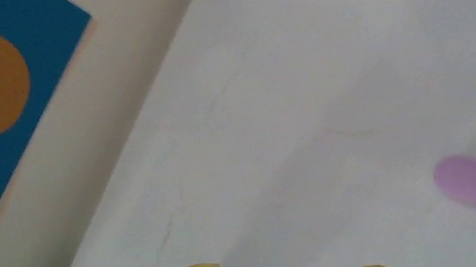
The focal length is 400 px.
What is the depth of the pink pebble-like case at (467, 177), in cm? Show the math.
True size ~ 4.4 cm
Endpoints: (461, 201), (473, 157)
Apparent size = sqrt((473 - 461)**2 + (201 - 157)**2) = 46 px
Depth = focal length * true size / apparent size = 400 * 4.4 / 46 = 38.3 cm
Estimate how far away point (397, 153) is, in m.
0.45
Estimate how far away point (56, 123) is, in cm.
69.3
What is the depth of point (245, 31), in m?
0.67
